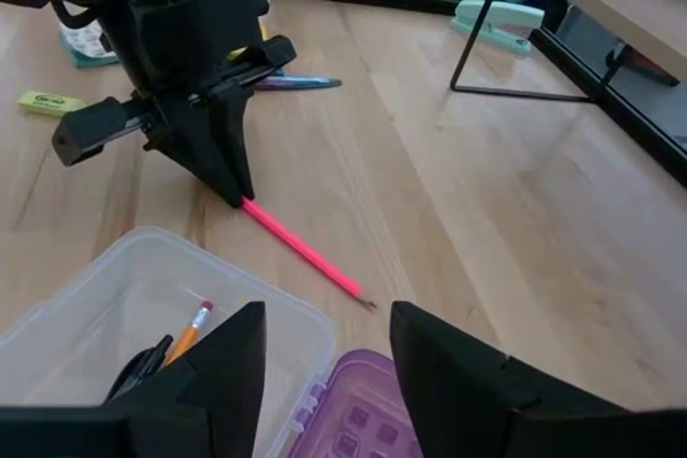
> In the wrist cam, what up/down offset separates the end effector's pointing axis from the purple lid?
A: down by 11.5 centimetres
B: up by 11.5 centimetres
A
> left/right distance from the fingertips to the orange pencil seen at x=208, y=303
A: left by 5.6 centimetres
B: right by 5.6 centimetres
A
> If we only count the gripper's forward direction, how far is the orange pencil seen at x=208, y=303 from the fingertips?
A: 12.9 centimetres
B: 6.9 centimetres
A
> How far left or right should I steer the arm to line up with the purple lid?
A: left by 2.5 centimetres
B: right by 2.5 centimetres
B
> Tell me how far into the scene the purple lid sits, measured from the camera.
A: 191.8 centimetres
B: 44.7 centimetres
C: 21.5 centimetres
D: 92.5 centimetres
C
